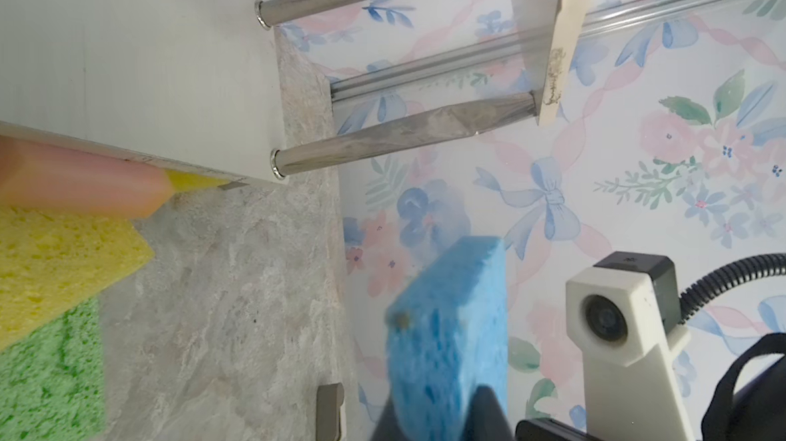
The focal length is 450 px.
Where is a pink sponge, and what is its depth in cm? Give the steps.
Pixel: (27, 174)
Edge pixels: (58, 210), (70, 150)
Size in the image = sqrt((70 - 58)**2 + (210 - 150)**2) = 61 px
Actual size ~ 3.4 cm
Depth = focal length * actual size / size in the image = 450 * 3.4 / 61 = 25.1 cm
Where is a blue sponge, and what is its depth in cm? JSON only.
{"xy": [446, 319], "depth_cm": 7.7}
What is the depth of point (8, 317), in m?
0.21
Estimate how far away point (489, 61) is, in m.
0.87
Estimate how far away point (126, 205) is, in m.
0.30
